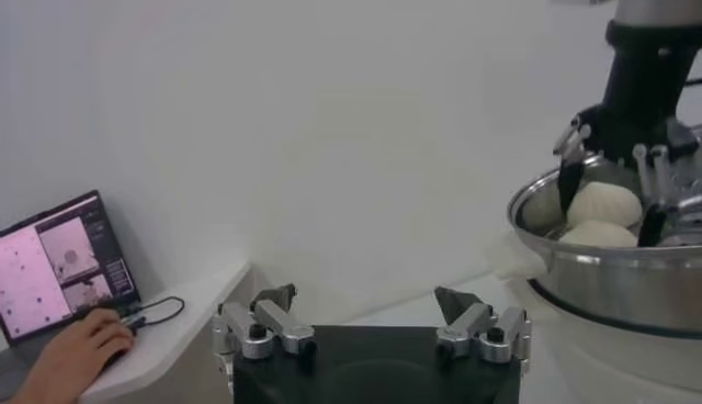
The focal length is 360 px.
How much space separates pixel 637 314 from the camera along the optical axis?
280mm

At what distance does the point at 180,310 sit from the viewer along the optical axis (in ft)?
1.984

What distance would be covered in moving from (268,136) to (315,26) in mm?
220

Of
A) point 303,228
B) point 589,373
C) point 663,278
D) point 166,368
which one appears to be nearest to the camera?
point 663,278

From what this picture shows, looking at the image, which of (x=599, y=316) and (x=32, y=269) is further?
(x=32, y=269)

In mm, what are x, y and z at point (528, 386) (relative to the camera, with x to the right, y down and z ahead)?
(223, 233, 454)

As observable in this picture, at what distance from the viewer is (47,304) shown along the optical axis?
0.786m

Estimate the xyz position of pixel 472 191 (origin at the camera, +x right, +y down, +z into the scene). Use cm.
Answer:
(23.1, -2.3, 69.7)

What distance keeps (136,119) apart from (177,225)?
0.752ft

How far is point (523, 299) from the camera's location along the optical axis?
39.9cm

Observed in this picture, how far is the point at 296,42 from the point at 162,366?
22.08 inches

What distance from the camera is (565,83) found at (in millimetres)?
636

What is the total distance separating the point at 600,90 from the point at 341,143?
0.471m

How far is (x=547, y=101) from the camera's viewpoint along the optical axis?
0.647 metres

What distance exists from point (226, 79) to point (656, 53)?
25.37 inches

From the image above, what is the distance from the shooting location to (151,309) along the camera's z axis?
2.246 feet

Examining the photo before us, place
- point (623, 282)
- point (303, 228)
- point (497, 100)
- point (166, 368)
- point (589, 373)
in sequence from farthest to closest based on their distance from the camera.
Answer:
point (303, 228) → point (497, 100) → point (166, 368) → point (589, 373) → point (623, 282)

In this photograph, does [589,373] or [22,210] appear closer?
[589,373]

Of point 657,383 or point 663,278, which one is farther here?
point 657,383

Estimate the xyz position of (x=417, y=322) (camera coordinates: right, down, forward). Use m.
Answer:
(0.121, 0.222, 0.675)

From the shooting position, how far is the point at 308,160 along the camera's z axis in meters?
0.710

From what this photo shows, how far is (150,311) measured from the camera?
672mm

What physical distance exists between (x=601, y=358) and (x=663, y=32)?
28.0 cm
